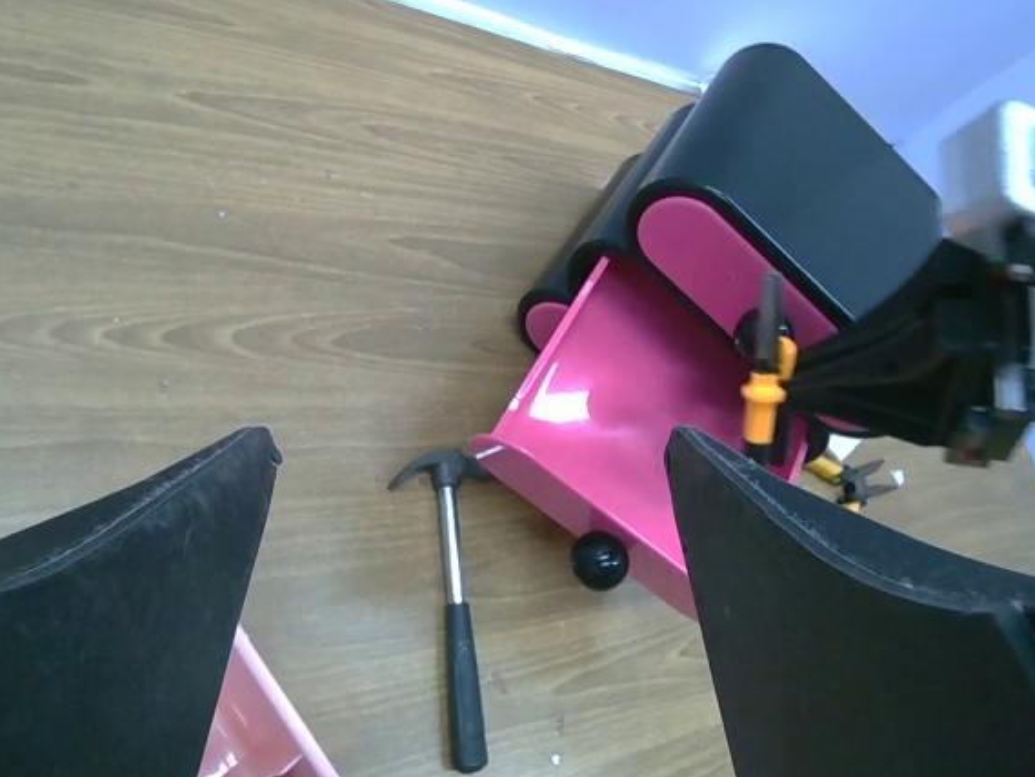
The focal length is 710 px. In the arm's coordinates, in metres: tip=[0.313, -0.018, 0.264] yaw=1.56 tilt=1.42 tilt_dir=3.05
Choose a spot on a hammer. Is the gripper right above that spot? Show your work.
Hammer: pixel (448, 466)
Going straight down, the gripper lands at: (238, 621)
Offset right in the image ≈ 0.099 m
Offset up in the image ≈ 0.090 m
Image right, in the arm's axes = (cos(yaw), sin(yaw)) = (cos(1.56), sin(1.56)) = (0.011, 1.000)
Image up, in the arm's axes = (-sin(yaw), cos(yaw)) = (-1.000, 0.011)
Move = offset right × image right + offset up × image up = 0.099 × (0.011, 1.000) + 0.090 × (-1.000, 0.011) = (-0.089, 0.100) m
Goal = tip + move = (0.313, -0.018) + (-0.089, 0.100) = (0.224, 0.082) m
Distance to move = √((-0.089)² + 0.100²) = 0.134 m
Lined up (within 0.02 m)? 0.134 ≥ 0.02, so no
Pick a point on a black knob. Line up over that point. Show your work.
Black knob: pixel (597, 552)
Going straight down, the gripper lands at: (238, 621)
Offset right in the image ≈ 0.156 m
Offset up in the image ≈ 0.035 m
Image right, in the arm's axes = (cos(yaw), sin(yaw)) = (cos(1.56), sin(1.56)) = (0.011, 1.000)
Image up, in the arm's axes = (-sin(yaw), cos(yaw)) = (-1.000, 0.011)
Move = offset right × image right + offset up × image up = 0.156 × (0.011, 1.000) + 0.035 × (-1.000, 0.011) = (-0.033, 0.156) m
Goal = tip + move = (0.313, -0.018) + (-0.033, 0.156) = (0.280, 0.138) m
Distance to move = √((-0.033)² + 0.156²) = 0.159 m
Lined up to begin with (within 0.02 m)? 0.159 ≥ 0.02, so no
